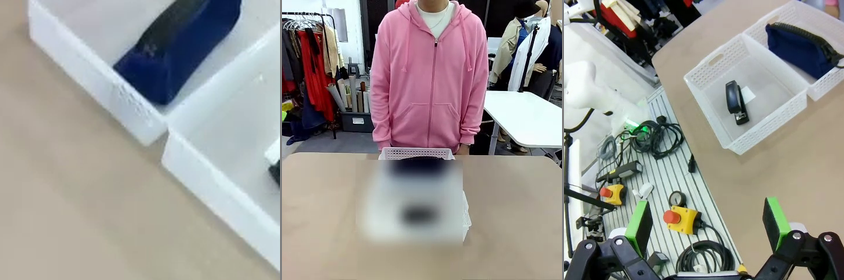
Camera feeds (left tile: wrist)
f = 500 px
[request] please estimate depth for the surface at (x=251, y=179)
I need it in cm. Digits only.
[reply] 54.8
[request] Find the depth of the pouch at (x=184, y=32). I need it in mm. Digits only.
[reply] 542
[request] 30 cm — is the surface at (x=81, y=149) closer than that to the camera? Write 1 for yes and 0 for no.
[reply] 0
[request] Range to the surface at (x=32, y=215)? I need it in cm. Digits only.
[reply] 47.4
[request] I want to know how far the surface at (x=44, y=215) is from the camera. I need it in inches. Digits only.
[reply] 18.8
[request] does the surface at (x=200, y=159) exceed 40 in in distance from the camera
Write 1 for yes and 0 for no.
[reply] 0
